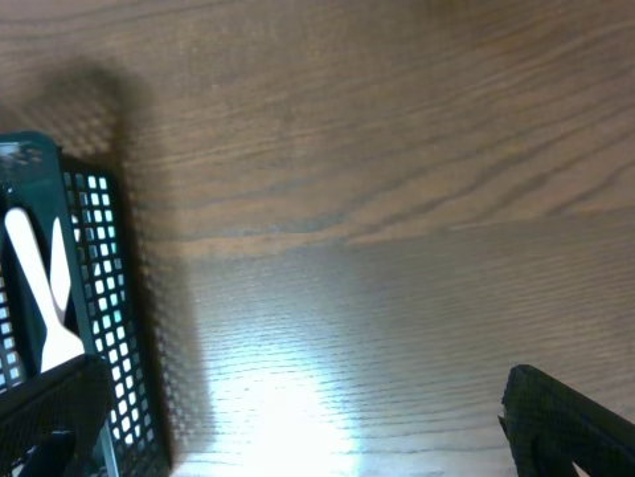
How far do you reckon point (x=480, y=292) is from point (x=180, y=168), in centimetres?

Roughly 24.4 cm in a straight line.

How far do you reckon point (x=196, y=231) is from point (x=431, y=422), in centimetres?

Roughly 23.1 cm in a straight line.

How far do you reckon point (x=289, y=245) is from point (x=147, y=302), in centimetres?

Roughly 12.6 cm in a straight line.

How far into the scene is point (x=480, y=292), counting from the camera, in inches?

Approximately 12.4 in.

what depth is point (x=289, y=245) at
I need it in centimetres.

About 32.7 cm from the camera.

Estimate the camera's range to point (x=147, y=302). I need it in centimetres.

Maybe 34.3 cm.

